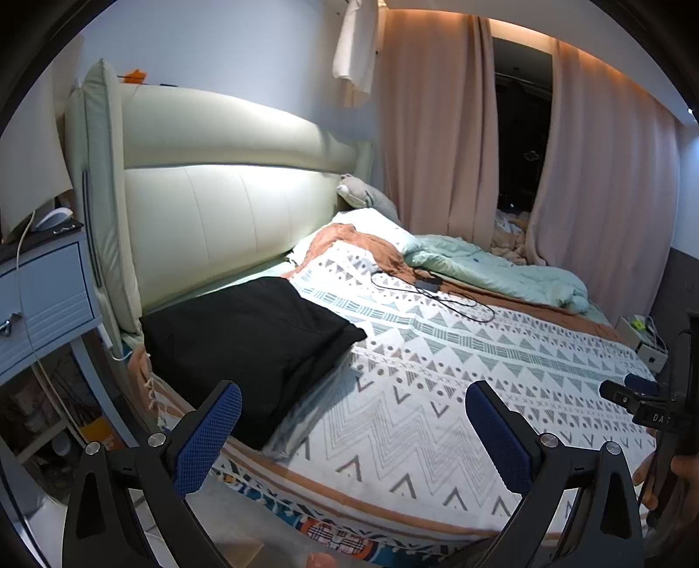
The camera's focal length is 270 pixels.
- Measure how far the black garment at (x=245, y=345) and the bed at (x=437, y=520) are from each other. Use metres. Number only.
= 0.402
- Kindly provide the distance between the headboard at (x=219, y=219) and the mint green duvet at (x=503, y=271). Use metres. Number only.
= 1.413
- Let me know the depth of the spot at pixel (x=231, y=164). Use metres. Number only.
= 0.811
